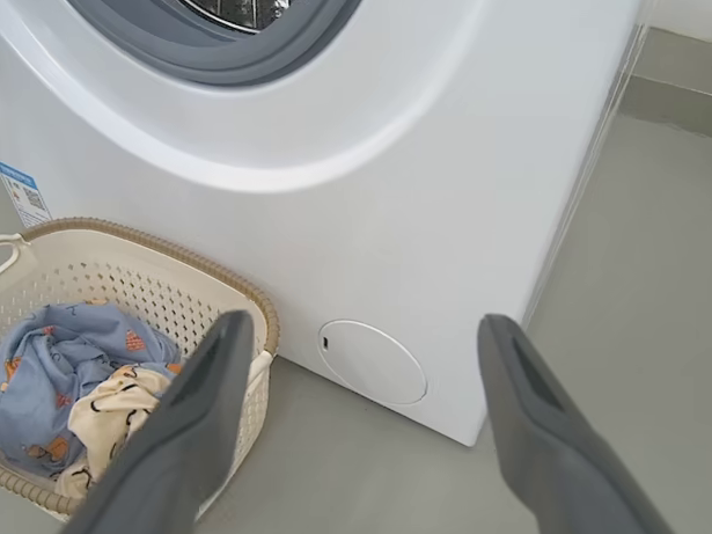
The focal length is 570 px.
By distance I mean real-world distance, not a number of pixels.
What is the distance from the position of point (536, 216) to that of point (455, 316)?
0.107 metres

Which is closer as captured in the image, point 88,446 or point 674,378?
point 88,446

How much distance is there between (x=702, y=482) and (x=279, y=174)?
17.30 inches

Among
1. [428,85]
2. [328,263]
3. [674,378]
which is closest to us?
[428,85]

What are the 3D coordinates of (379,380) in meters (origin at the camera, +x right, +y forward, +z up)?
(0.018, 0.488, -0.095)

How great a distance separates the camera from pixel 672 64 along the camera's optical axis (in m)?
0.940

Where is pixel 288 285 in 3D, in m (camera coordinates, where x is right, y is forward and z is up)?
(-0.055, 0.466, -0.015)

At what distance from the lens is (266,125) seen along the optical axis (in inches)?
15.37

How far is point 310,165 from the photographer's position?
0.388m

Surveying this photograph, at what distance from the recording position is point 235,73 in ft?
1.224

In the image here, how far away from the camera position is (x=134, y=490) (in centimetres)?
6.4

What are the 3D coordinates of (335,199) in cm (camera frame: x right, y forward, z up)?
(-1.5, 37.9, 4.4)

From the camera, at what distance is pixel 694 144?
3.011 feet

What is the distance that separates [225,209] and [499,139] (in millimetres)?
231

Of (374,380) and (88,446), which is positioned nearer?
(88,446)

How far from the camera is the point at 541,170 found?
0.294 m

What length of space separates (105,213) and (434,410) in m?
0.349

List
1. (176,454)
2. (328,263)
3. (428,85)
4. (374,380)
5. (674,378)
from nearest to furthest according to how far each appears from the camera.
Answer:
(176,454), (428,85), (328,263), (374,380), (674,378)

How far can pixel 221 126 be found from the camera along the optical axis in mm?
415

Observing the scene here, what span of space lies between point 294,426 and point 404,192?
27.1 centimetres

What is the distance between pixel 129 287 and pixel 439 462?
32.5 cm

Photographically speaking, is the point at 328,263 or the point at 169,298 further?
the point at 169,298

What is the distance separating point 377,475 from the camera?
19.44 inches
